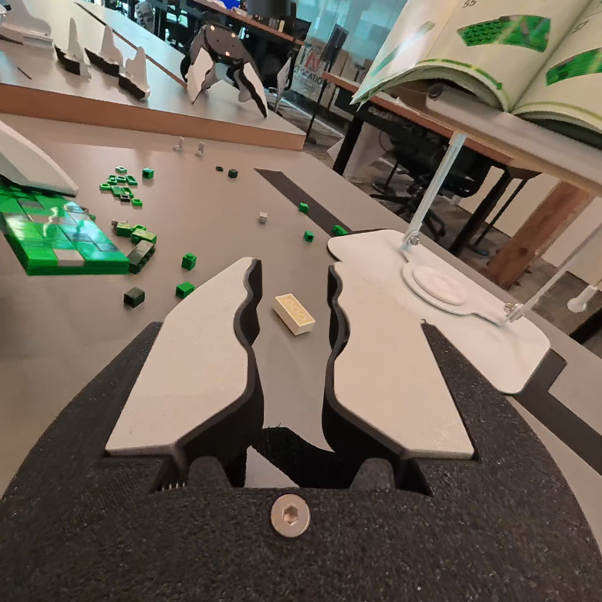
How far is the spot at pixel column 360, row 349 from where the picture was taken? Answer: 3.4 in
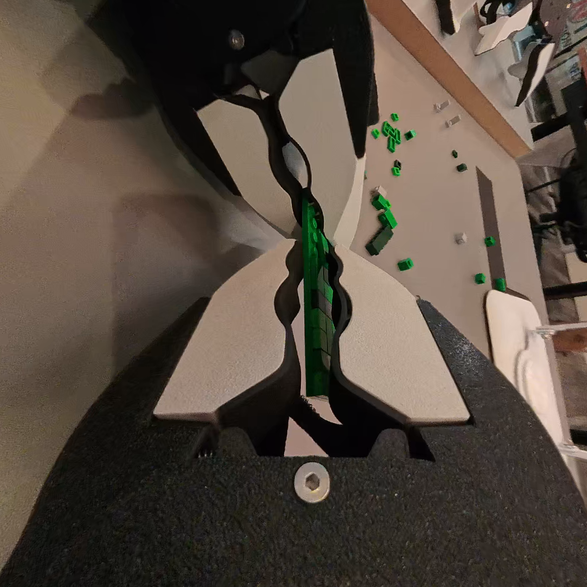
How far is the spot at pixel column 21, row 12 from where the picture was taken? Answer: 5.5 in
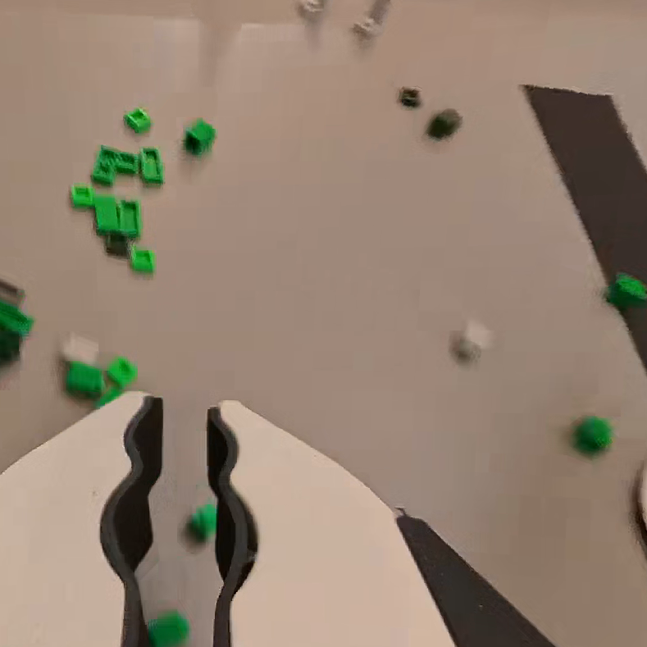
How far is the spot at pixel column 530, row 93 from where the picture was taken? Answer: 14.5 in
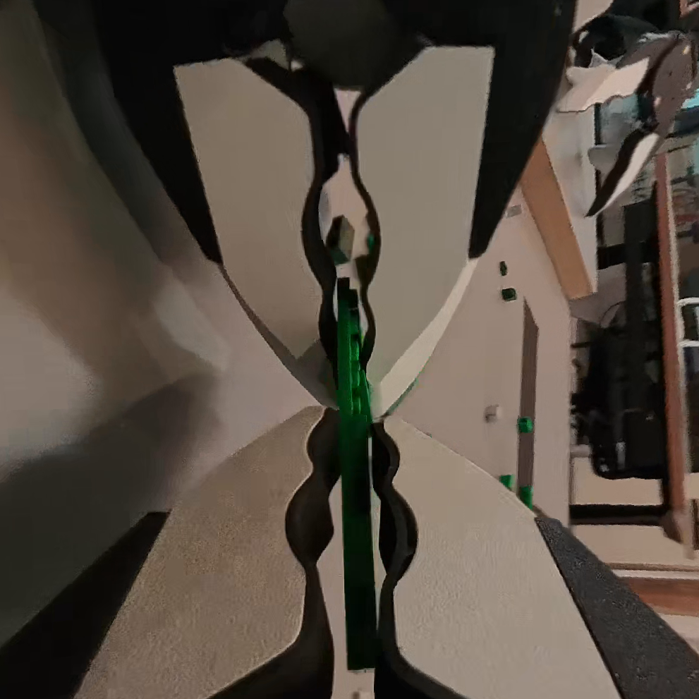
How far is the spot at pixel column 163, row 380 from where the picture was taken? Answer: 6.3 in
